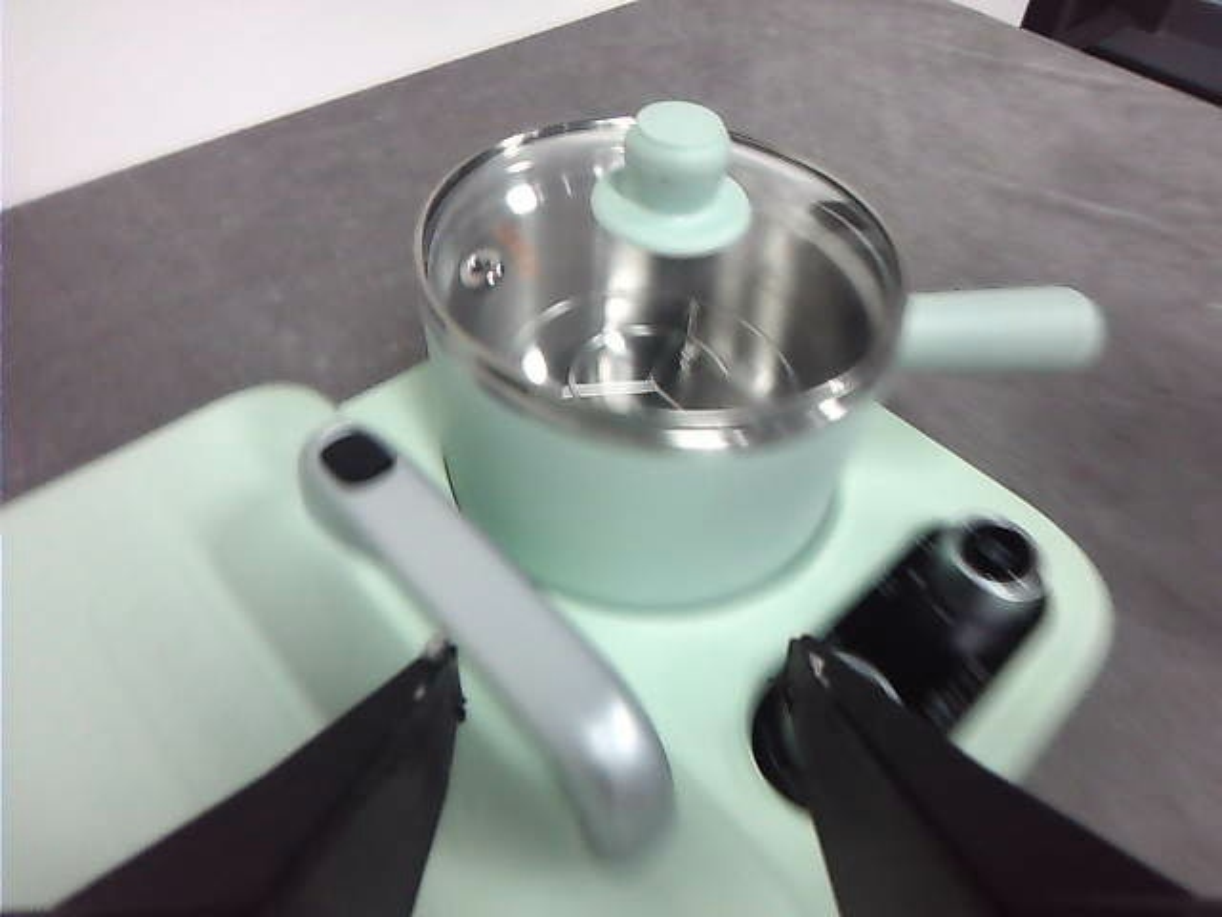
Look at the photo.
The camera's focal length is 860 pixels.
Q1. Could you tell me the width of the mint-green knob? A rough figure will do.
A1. 0.04 m

